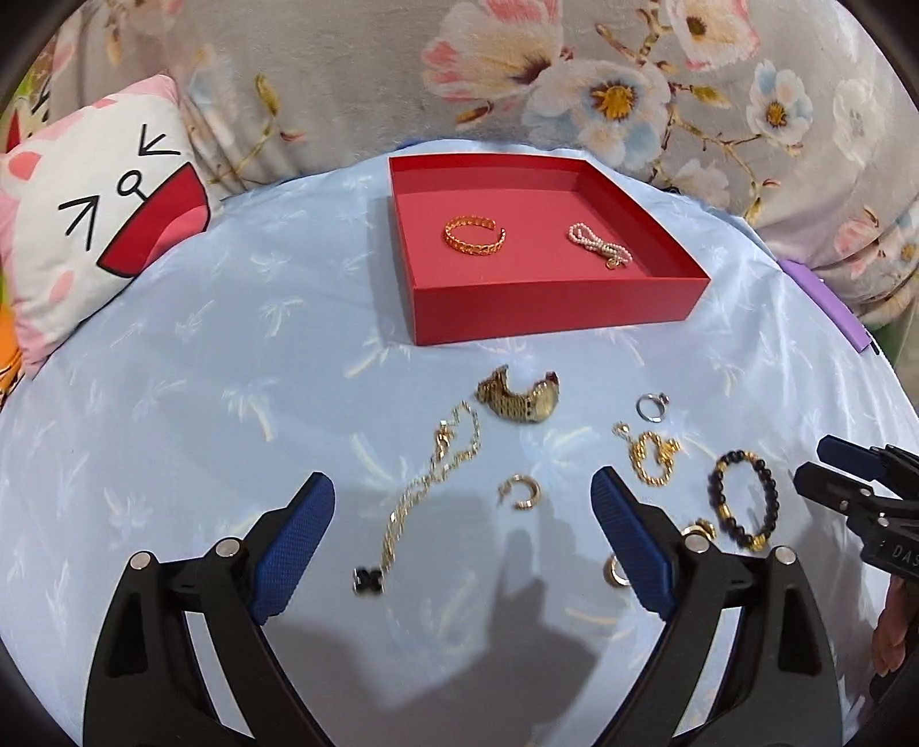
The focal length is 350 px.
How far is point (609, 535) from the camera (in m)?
0.091
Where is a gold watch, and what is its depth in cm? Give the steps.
Pixel: (520, 398)
Opposite edges: (476, 389), (558, 400)
Size in pixels = sqrt((558 - 476)^2 + (400 - 389)^2) = 83 px
Actual size: about 4.6 cm
Depth = focal length * actual size / size in pixels = 350 * 4.6 / 83 = 19.4 cm
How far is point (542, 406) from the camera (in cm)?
18.2
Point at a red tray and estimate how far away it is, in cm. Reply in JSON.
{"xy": [552, 299], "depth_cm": 21.5}
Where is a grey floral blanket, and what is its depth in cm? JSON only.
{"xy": [517, 75], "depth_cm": 32.9}
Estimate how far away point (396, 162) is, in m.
0.329
